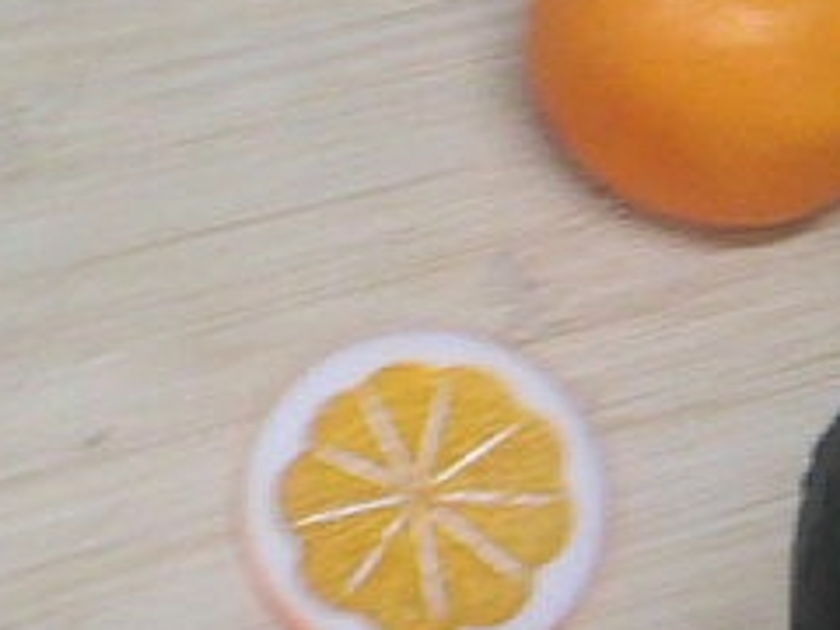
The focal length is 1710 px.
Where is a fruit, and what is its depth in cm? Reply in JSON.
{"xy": [421, 477], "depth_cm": 27.1}
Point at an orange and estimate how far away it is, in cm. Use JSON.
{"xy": [757, 15], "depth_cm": 26.9}
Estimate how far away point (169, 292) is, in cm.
29.2
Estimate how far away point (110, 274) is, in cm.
29.3
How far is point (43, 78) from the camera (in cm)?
31.6
